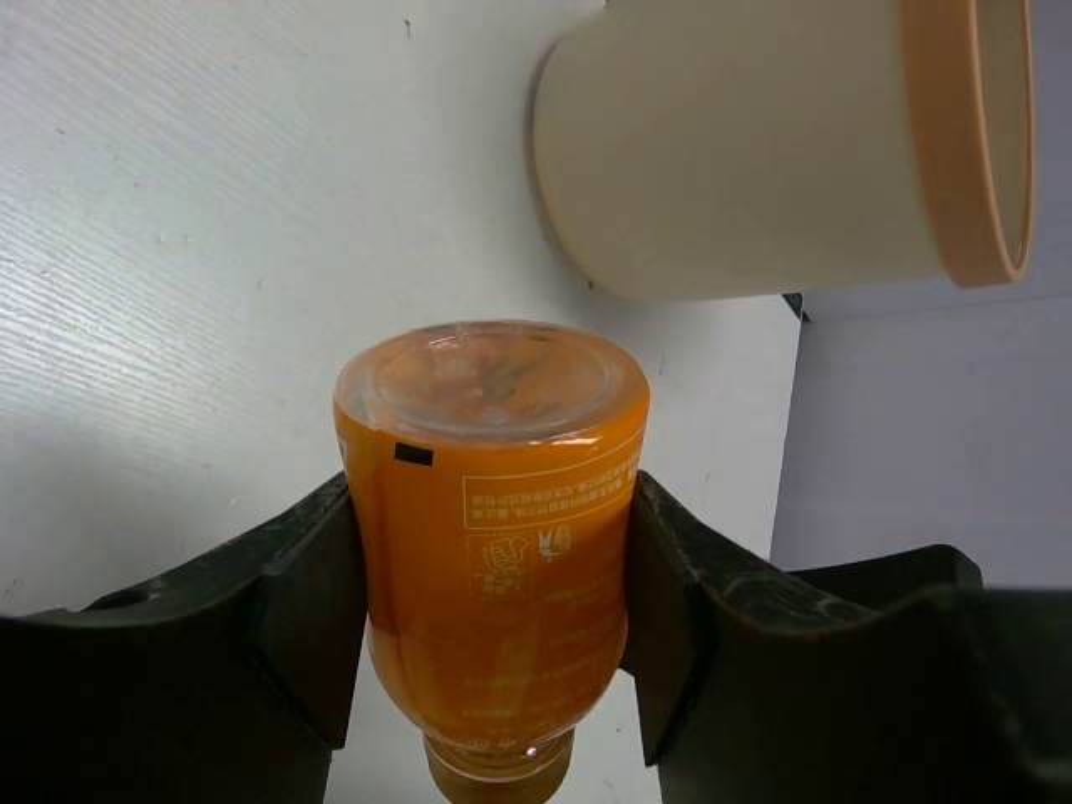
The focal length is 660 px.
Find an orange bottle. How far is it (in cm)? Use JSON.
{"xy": [493, 434], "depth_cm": 10.5}
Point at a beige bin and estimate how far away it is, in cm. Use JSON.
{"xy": [731, 146], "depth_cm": 33.6}
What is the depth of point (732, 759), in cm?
7.0
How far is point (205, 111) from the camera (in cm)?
28.1
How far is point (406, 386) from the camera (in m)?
0.122
